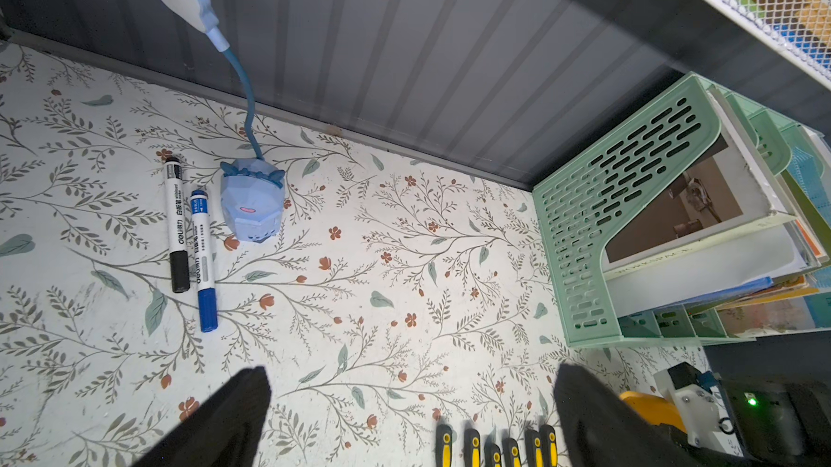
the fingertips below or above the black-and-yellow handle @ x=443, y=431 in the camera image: Above.
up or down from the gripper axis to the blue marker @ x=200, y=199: Down.
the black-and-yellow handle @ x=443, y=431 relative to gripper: 4.0 cm to the right, 27.4 cm down, 13.9 cm forward.
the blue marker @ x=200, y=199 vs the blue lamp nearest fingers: The blue lamp.
